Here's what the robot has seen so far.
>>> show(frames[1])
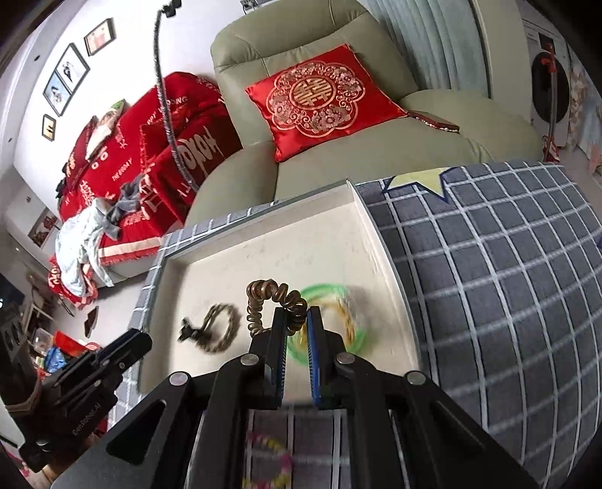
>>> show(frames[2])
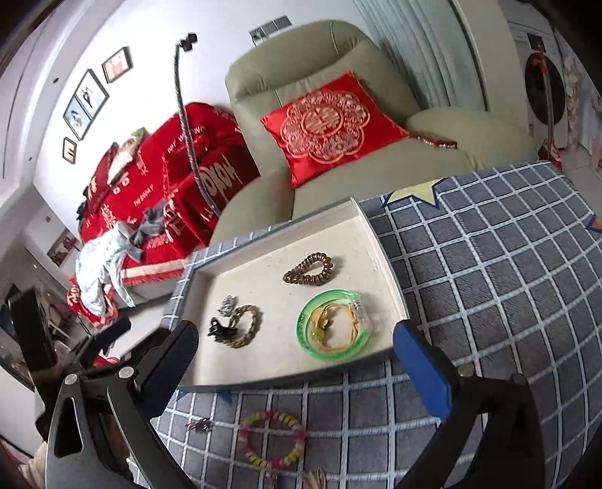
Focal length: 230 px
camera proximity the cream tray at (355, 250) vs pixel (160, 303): cream tray at (355, 250)
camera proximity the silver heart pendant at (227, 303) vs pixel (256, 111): silver heart pendant at (227, 303)
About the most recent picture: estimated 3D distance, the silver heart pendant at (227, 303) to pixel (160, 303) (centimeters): 162.0
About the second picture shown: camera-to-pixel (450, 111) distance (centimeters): 51.5
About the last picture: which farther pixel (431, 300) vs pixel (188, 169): pixel (188, 169)
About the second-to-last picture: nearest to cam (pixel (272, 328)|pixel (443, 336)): pixel (272, 328)
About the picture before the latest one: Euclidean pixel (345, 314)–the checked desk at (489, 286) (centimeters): 13.6
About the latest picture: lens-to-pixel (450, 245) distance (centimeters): 21.5
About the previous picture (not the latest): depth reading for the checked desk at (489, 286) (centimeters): 14.9
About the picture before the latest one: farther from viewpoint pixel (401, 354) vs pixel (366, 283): pixel (366, 283)
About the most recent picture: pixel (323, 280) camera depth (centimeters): 26.3
